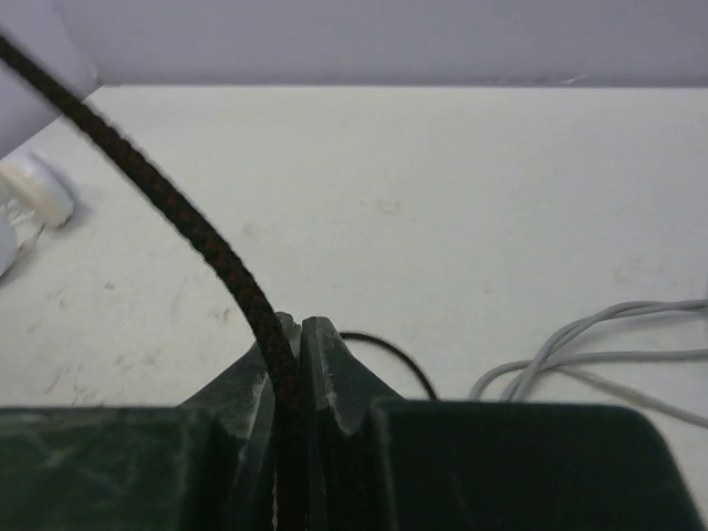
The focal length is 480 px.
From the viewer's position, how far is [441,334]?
0.305 metres

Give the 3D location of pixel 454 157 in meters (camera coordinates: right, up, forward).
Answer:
(0.087, 0.096, 0.435)

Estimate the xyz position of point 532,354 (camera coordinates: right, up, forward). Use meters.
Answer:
(0.102, -0.051, 0.285)

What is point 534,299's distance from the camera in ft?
1.022

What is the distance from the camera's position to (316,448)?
0.087 meters

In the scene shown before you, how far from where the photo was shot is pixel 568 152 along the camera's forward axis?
411mm

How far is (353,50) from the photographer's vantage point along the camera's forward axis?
557 millimetres

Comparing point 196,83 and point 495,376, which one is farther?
point 196,83

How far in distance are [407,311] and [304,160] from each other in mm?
224

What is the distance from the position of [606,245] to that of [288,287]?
220 mm

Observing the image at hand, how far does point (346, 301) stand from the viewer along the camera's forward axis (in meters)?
0.338

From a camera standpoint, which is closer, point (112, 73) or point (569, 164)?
point (569, 164)

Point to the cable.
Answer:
(166,188)

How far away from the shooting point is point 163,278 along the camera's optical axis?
39.3cm

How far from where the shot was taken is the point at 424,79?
0.548 m

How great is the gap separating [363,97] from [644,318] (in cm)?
37.7

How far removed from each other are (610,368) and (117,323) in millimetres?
337
